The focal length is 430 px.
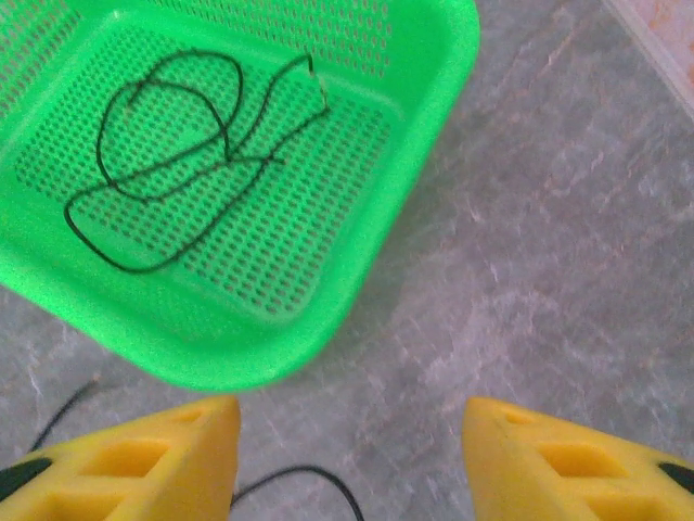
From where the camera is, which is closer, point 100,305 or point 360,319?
point 100,305

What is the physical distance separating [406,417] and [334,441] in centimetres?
4.7

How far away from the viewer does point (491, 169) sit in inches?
11.85

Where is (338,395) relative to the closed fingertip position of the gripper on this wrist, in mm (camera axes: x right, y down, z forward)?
(-8, 53, 175)

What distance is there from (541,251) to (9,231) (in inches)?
13.19

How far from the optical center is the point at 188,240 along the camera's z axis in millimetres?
306

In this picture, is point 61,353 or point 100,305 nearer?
point 100,305

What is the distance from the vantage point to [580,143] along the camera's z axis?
0.982 ft

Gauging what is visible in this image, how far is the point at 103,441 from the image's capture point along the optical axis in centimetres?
7.0

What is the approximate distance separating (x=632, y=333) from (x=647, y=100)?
0.562ft

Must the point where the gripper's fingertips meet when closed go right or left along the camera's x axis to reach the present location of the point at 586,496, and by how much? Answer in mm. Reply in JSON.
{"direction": "right", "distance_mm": 32}

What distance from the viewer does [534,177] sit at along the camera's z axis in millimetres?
296

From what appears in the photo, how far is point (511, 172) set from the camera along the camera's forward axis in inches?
11.77

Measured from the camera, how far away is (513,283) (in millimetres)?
276

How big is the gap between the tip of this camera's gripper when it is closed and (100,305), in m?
0.162

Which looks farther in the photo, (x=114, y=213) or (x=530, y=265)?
(x=114, y=213)

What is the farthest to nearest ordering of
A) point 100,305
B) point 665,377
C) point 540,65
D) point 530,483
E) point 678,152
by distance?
point 540,65 > point 678,152 > point 665,377 > point 100,305 > point 530,483

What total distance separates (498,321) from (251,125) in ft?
0.759

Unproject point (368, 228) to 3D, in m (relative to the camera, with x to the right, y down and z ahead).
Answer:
(0.008, -0.013, 0.195)

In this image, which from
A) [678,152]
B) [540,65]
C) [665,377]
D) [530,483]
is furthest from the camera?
[540,65]

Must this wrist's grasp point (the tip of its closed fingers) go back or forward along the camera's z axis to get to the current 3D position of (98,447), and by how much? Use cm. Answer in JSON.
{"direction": "back", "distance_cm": 2.6}

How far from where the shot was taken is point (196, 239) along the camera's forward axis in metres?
0.303

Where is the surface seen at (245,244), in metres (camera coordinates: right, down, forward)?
(-0.075, -0.009, 0.300)

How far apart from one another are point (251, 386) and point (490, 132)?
0.795 ft

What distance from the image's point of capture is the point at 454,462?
0.819 ft

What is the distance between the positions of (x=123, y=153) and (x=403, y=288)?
9.66 inches

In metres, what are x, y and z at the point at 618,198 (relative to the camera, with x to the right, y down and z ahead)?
(0.181, -0.040, 0.284)
